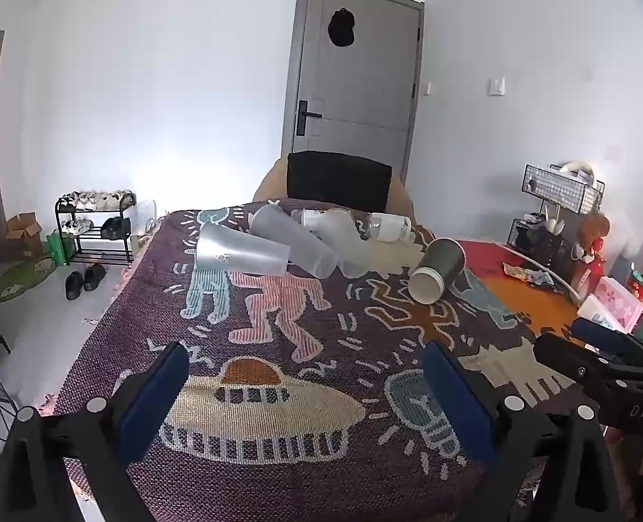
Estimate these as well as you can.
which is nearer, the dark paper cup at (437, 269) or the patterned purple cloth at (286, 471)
The patterned purple cloth
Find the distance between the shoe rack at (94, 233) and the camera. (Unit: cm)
172.2 cm
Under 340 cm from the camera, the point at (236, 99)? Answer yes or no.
Yes
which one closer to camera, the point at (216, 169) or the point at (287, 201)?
The point at (287, 201)
